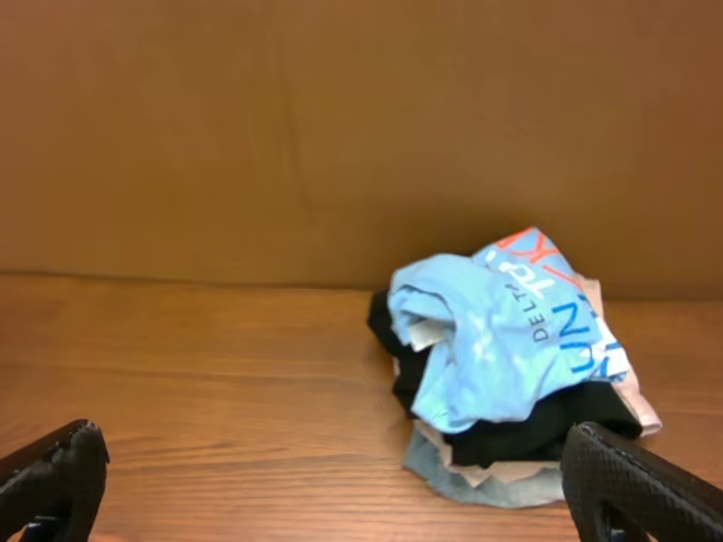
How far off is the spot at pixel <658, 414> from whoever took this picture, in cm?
Its depth is about 63 centimetres.
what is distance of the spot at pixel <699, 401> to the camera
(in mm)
Estimated at 637 millimetres.
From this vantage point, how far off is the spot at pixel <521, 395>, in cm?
Maybe 48 centimetres.
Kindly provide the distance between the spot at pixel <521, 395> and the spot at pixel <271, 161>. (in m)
0.37 metres
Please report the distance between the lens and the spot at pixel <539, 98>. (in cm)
Looks like 48 centimetres.
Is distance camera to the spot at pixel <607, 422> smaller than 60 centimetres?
yes
